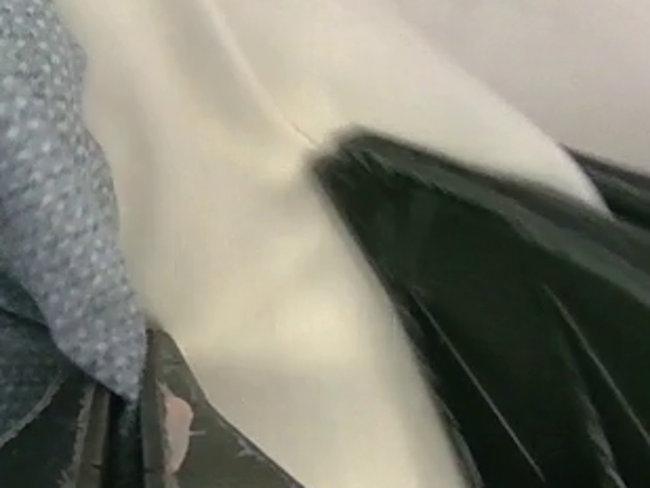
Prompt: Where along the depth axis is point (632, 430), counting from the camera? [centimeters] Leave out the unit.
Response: 13.9

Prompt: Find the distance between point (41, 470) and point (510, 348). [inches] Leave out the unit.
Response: 3.1

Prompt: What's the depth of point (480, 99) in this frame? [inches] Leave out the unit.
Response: 5.7

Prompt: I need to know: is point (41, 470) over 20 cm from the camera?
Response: No.

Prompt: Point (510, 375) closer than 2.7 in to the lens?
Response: No.

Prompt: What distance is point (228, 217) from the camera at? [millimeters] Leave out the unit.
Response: 140

